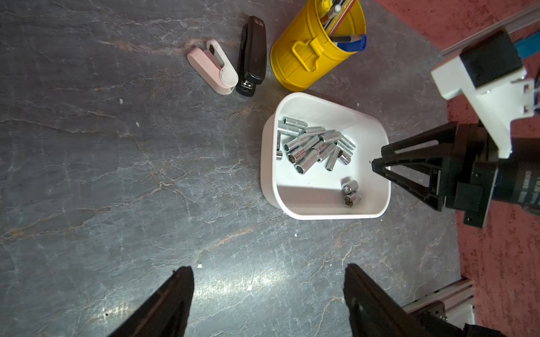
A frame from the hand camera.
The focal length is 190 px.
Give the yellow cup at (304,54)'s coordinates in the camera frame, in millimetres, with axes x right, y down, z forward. [51, -148, 265]
